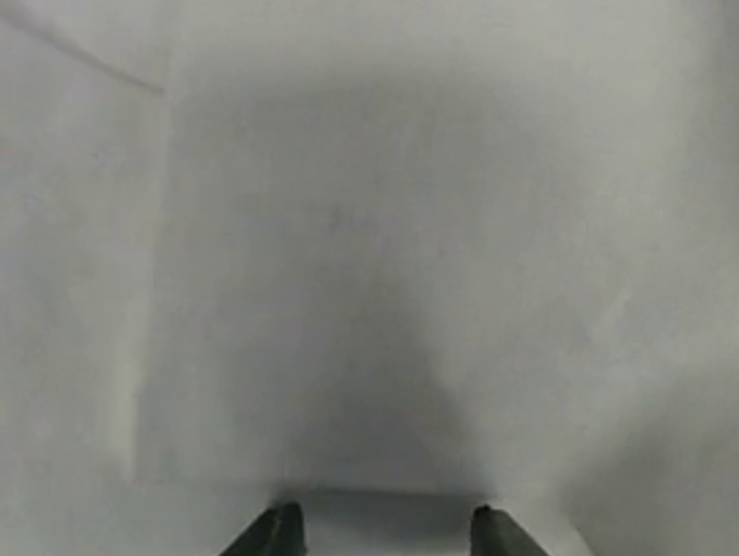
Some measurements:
Input: how far away is the spot at x=718, y=154 from the camera in this shot
(in metres) Number only.
Output: 0.124
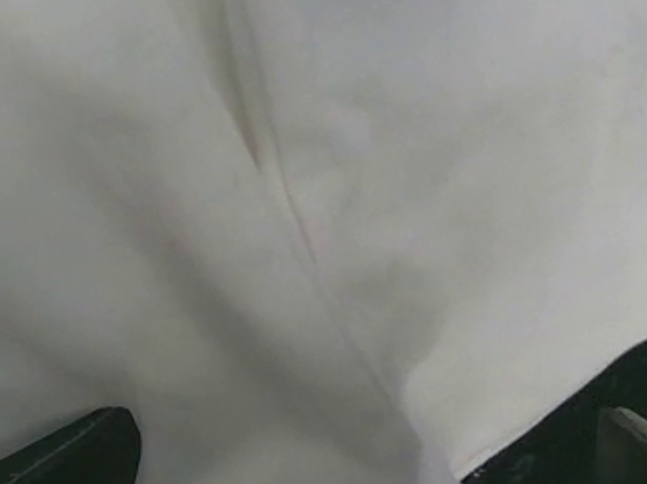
Input: how far away is the spot at x=593, y=240 from the camera in this shot
(in metres) Number only.
Output: 0.197
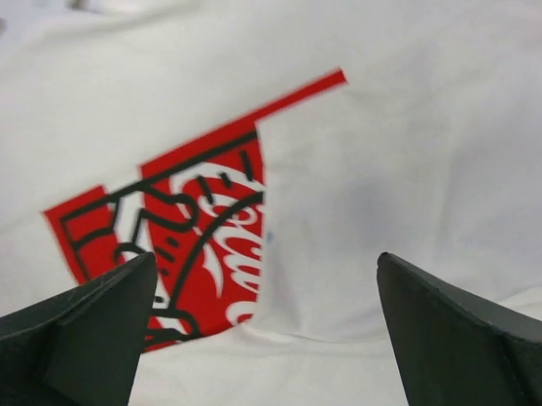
Input: how far away is the spot at x=225, y=232 from the camera in this shot
(in metres) Number only.
Output: 0.266
